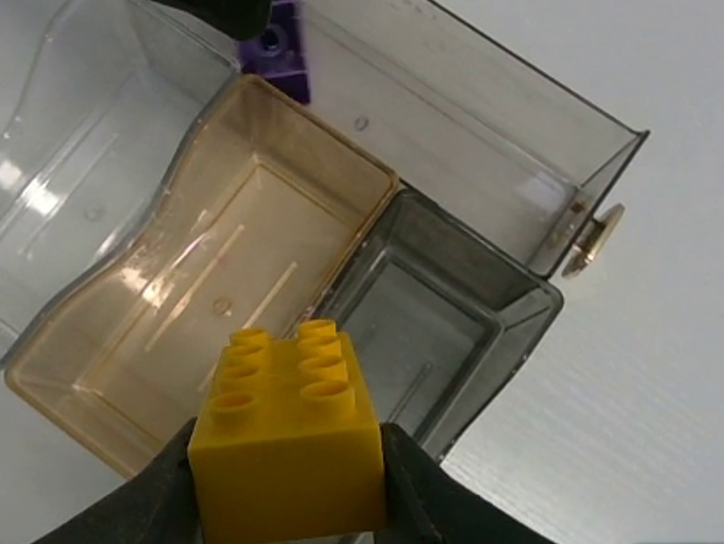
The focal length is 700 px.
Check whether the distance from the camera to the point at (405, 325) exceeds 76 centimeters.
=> no
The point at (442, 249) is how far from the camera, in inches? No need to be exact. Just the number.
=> 12
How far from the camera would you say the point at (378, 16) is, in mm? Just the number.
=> 351
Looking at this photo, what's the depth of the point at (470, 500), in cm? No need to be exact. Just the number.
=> 10
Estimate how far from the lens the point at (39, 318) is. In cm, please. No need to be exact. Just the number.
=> 26
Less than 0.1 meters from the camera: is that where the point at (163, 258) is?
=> no
